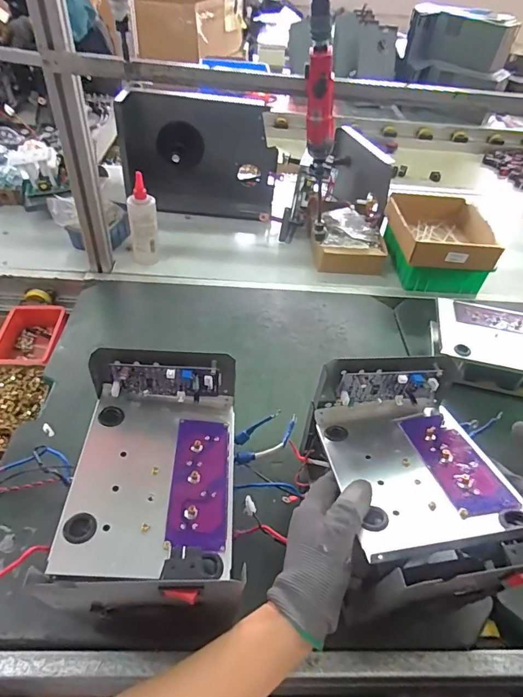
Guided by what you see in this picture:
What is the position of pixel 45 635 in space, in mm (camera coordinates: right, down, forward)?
(-215, 286, 428)

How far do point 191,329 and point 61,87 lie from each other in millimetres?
411

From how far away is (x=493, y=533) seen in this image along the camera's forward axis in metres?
0.341

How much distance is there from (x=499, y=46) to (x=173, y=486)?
195.8 centimetres

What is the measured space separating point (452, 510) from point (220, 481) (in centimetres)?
21.2

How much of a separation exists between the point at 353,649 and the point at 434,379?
0.291 meters

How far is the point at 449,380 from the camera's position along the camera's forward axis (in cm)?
47.9

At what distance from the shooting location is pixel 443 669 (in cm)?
43.1

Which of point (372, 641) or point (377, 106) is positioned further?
point (377, 106)

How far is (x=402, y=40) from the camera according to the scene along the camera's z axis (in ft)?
5.856

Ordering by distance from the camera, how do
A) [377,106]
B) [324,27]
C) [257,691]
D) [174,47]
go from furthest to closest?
[174,47] → [377,106] → [324,27] → [257,691]

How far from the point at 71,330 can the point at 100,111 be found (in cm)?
110.6

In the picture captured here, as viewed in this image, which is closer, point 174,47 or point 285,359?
point 285,359

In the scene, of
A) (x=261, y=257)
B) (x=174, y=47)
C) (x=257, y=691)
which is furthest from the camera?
(x=174, y=47)

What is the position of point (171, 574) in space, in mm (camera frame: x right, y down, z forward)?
(-64, 160, 306)

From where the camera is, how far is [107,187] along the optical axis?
1106mm

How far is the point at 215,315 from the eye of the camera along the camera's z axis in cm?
79.3

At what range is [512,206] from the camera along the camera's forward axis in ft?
4.448

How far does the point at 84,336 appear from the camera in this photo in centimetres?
70.5

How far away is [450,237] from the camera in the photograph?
0.907m

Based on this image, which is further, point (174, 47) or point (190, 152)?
point (174, 47)

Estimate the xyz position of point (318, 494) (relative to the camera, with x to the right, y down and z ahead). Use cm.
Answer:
(5.3, 13.6, 40.1)

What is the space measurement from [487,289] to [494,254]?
374mm
